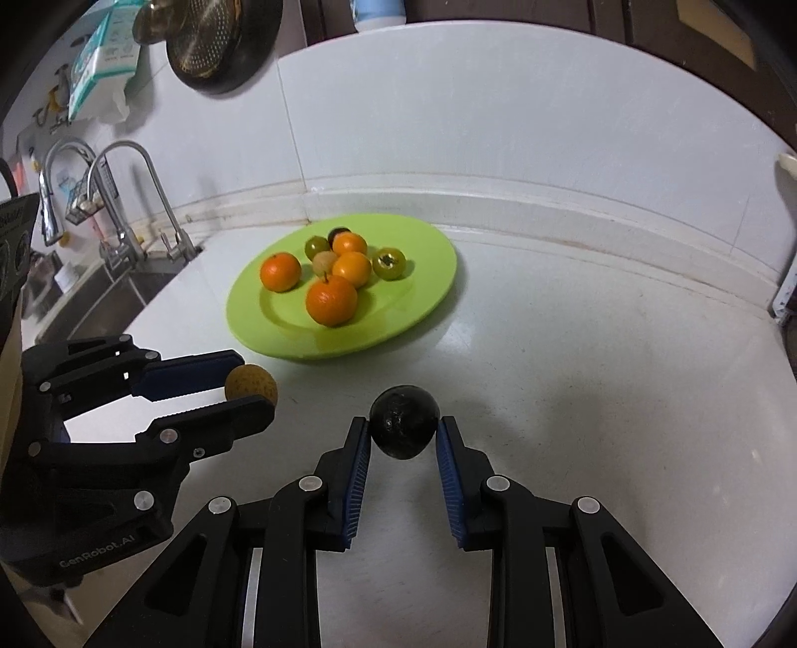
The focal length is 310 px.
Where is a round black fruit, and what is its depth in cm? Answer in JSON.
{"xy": [405, 428], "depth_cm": 10.9}
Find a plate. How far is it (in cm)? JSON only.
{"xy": [428, 284], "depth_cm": 24.2}
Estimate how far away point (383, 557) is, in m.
0.127
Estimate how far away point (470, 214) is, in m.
0.316
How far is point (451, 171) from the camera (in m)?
0.300
